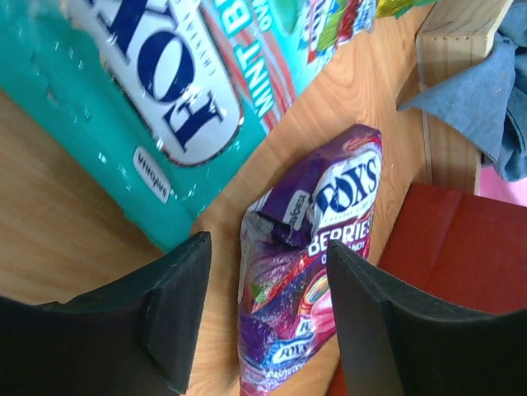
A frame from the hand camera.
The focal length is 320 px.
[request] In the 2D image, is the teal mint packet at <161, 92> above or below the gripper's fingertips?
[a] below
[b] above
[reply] b
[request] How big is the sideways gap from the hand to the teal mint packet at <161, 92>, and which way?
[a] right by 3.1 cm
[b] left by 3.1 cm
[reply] b
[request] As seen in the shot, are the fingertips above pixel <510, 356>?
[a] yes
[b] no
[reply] a
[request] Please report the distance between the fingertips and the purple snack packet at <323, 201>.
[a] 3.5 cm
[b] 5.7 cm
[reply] a
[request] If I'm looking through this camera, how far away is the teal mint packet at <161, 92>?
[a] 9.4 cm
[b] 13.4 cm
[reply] a
